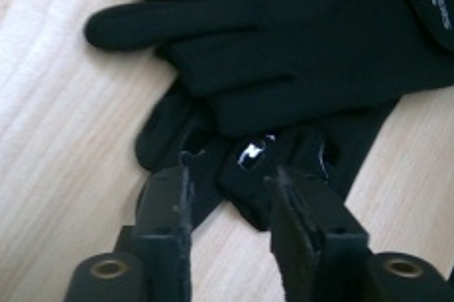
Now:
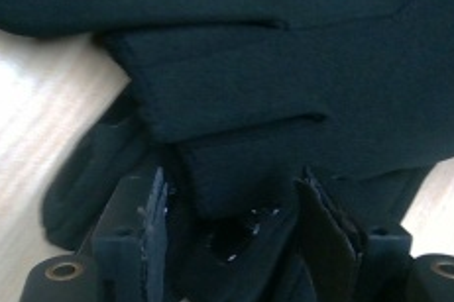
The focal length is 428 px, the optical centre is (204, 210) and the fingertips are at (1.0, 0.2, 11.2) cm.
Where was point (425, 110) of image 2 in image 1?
[363, 70]
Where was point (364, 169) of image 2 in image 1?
[324, 107]
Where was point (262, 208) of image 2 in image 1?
[264, 133]
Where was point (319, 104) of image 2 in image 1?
[289, 70]
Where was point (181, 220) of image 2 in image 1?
[216, 147]
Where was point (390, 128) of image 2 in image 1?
[338, 82]
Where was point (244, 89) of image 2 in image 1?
[242, 64]
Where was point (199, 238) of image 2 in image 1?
[229, 152]
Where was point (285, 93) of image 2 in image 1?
[267, 64]
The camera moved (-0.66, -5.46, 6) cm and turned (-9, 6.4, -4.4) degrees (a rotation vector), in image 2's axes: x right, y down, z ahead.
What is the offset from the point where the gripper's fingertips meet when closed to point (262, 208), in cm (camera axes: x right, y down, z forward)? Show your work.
Match in image 1: (264, 133)
Lens distortion: small
With the camera's turn undone = (264, 133) rotated by (9, -6.4, 4.4) degrees = (226, 65)
Parallax in y = 65 − 208 = -143 px
Pixels from centre = 65 − 210 = -145 px
Depth = (focal length × move down − pixels from centre × move ahead) / parallax = (428 × (-5.46) − (-145) × 6) / (-143) = (-2336.88 − (-870)) / (-143) = -1466.88 / (-143) = 10.3 cm
Right of the camera = (x − centre x) × depth / focal length = (262 − 204) × 10.3 / 428 = 1.4 cm
Down from the camera = (y − centre y) × depth / focal length = (208 − 210) × 10.3 / 428 = 0.0 cm
Offset = (right, down, depth) − fingertips = (1.4, 0.0, 10.3) − (1.0, 0.2, 11.2) = (0.4, -0.2, -0.9) cm
Between the fingers? yes
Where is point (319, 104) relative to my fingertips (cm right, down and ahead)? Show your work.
Match in image 1: (289, 70)
Lens distortion: small
With the camera's turn undone = (289, 70) rotated by (9, -6.4, 4.4) degrees = (258, 0)
Parallax in y = 0 − 104 = -104 px
Pixels from centre = 0 − 210 = -210 px
Depth = (focal length × move down − pixels from centre × move ahead) / parallax = (428 × (-5.46) − (-210) × 6) / (-104) = (-2336.88 − (-1260)) / (-104) = -1076.88 / (-104) = 10.4 cm
Right of the camera = (x − centre x) × depth / focal length = (319 − 204) × 10.4 / 428 = 2.8 cm
Down from the camera = (y − centre y) × depth / focal length = (104 − 210) × 10.4 / 428 = -2.6 cm
Offset = (right, down, depth) − fingertips = (2.8, -2.6, 10.4) − (1.0, 0.2, 11.2) = (1.8, -2.8, -0.8) cm
Between the fingers? no
